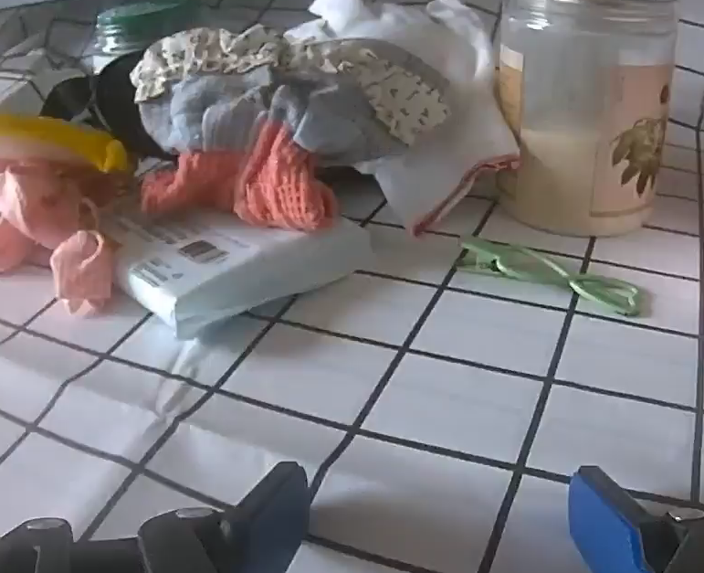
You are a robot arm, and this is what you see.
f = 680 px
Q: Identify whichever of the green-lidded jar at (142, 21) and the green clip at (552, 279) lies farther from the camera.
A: The green-lidded jar is the farther one.
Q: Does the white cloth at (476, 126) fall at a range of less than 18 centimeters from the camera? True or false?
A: false
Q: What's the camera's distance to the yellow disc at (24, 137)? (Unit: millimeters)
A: Maybe 256 millimeters.
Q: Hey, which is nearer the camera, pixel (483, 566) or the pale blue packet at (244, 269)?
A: Pretty sure it's pixel (483, 566).
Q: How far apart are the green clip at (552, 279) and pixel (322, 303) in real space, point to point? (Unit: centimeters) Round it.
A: Just about 9 centimeters.
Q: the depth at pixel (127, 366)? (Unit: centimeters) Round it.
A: It's about 23 centimeters away.
